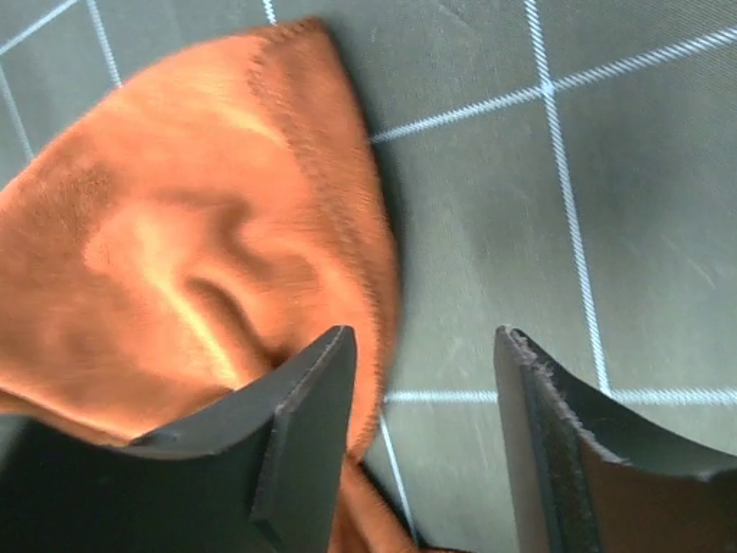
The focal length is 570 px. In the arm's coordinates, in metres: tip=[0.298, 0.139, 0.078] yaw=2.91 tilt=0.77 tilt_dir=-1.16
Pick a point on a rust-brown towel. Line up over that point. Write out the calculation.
Rust-brown towel: at (199, 226)
Going straight down, the gripper lands at: (519, 282)
Offset right in the image ≈ -0.138 m
Offset up in the image ≈ 0.012 m
Image right, in the arm's axes = (cos(yaw), sin(yaw)) = (cos(2.91), sin(2.91)) = (-0.973, 0.230)
Image up, in the arm's axes = (-sin(yaw), cos(yaw)) = (-0.230, -0.973)
Move = offset right × image right + offset up × image up = -0.138 × (-0.973, 0.230) + 0.012 × (-0.230, -0.973) = (0.132, -0.043) m
Goal = tip + move = (0.298, 0.139) + (0.132, -0.043) = (0.430, 0.096) m
Distance to move = √(0.132² + (-0.043)²) = 0.139 m
Already lined up (within 0.02 m)? 0.139 ≥ 0.02, so no
